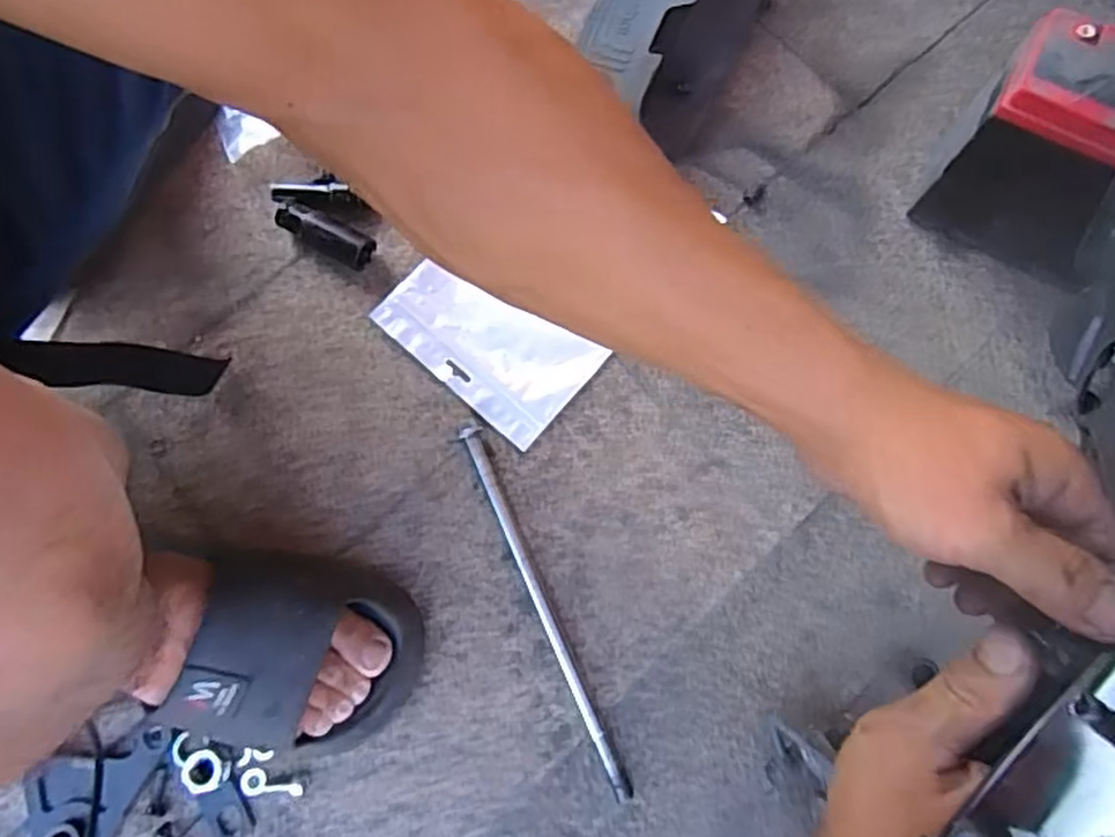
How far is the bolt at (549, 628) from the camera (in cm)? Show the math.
Edge pixels: (465, 426), (628, 800)
True size ≈ 28.1 cm
Size in pixels = √((628 − 465)² + (800 − 426)²) = 408 px
Focal length ≈ 780 px
Distance = focal length × true size ÷ size in pixels = 780 × 28.1 ÷ 408 = 53.7 cm
